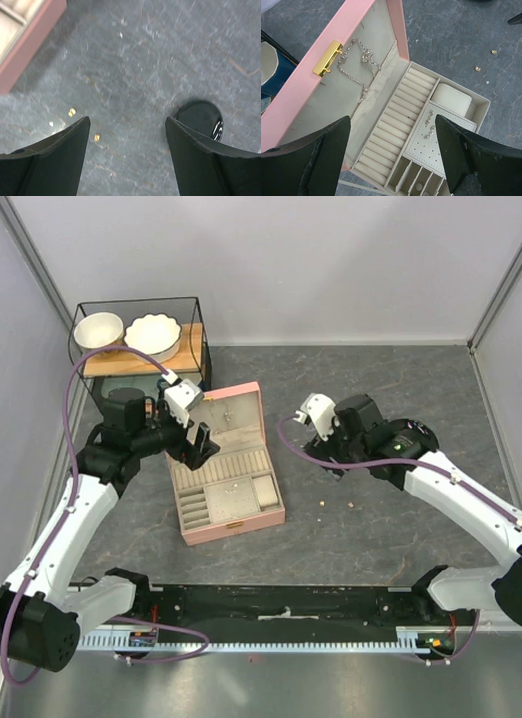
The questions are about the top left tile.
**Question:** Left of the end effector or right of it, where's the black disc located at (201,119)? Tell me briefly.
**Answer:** Right, I think.

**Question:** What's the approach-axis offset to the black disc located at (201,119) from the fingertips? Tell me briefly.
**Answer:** Close to 11.9 cm.

